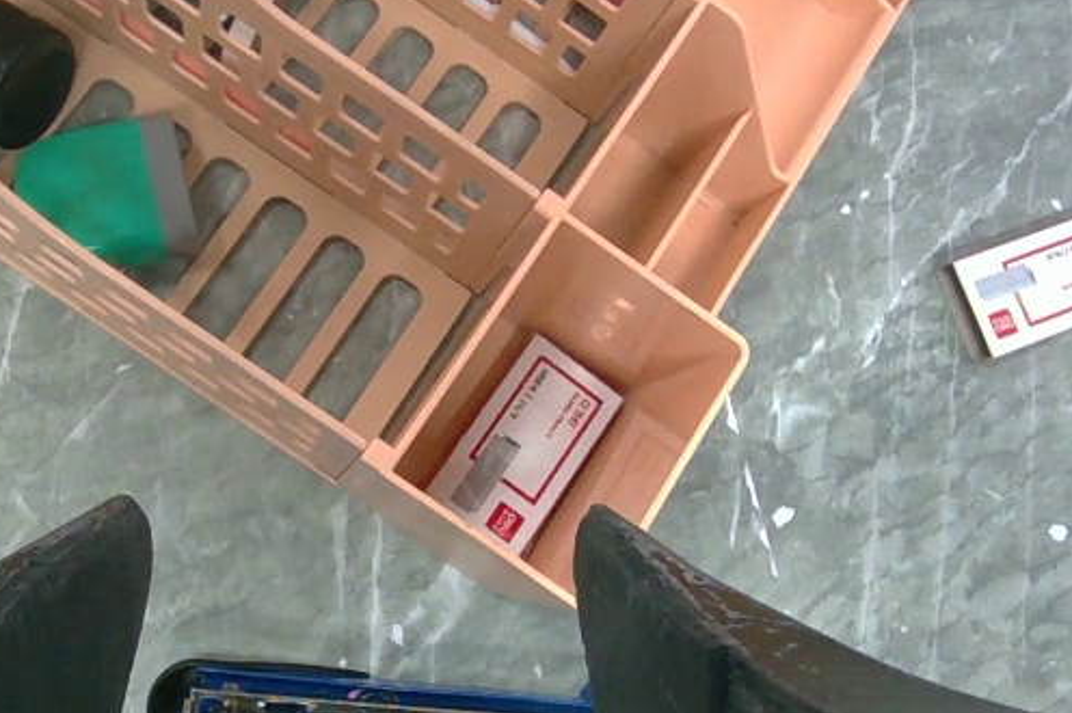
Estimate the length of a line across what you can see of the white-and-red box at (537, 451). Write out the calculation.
Actual span ≈ 3.8 cm
Edges: (480, 412), (574, 477)
Span in pixels = √((574 - 480)² + (477 - 412)²) = 114 px
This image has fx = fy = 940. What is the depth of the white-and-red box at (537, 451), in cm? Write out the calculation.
Depth = focal length × actual span / span in pixels = 940 × 3.8 / 114 = 31.3 cm
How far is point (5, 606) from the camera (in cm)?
9.6
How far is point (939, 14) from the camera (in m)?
0.376
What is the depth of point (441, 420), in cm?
30.8
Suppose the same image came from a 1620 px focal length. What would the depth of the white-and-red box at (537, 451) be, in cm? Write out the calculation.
Depth = focal length × actual span / span in pixels = 1620 × 3.8 / 114 = 54.0 cm
